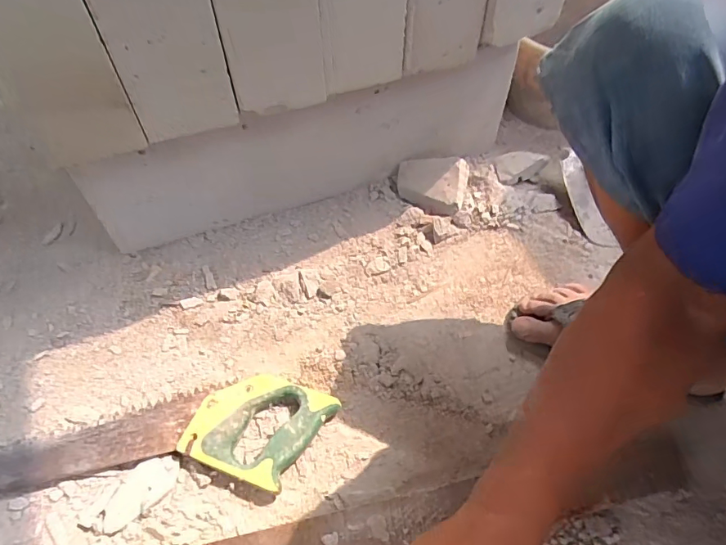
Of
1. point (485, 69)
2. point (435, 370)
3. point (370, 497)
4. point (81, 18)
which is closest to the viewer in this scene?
point (81, 18)

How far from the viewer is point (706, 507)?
479mm

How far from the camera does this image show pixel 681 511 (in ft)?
1.567

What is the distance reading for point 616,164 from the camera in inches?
13.88

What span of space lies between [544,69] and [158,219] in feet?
1.641

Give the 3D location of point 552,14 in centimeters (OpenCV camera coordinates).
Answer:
(22.1, -30.1, 55.1)

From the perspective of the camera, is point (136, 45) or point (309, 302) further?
point (309, 302)

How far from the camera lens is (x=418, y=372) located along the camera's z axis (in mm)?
560

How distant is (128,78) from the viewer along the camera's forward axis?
442mm

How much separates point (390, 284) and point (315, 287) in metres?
0.100

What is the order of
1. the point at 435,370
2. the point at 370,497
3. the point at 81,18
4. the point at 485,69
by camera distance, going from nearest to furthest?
the point at 81,18
the point at 370,497
the point at 435,370
the point at 485,69

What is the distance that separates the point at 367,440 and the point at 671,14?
0.454 meters

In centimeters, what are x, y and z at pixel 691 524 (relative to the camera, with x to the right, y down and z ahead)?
(32.7, 25.1, 47.2)

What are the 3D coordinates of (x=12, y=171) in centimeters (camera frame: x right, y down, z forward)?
(-57.3, -16.5, 77.4)

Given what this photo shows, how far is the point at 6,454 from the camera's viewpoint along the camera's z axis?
1.662 feet

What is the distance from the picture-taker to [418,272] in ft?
2.124

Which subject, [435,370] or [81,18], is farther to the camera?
[435,370]

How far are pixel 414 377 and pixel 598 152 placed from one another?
0.311 metres

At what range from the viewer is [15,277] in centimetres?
64.5

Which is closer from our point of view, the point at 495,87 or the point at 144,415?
the point at 144,415

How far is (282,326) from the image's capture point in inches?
23.54

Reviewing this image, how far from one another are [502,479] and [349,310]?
34.6 cm

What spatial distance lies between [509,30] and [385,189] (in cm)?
27.6
